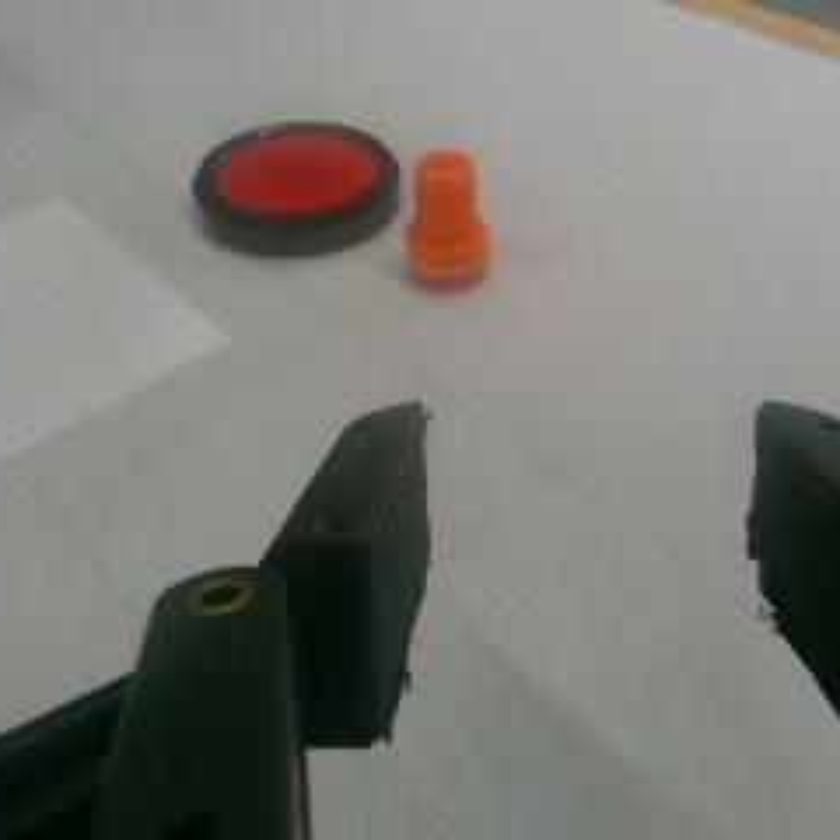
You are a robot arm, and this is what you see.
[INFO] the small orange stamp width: 21 mm
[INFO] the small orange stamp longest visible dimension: 40 mm
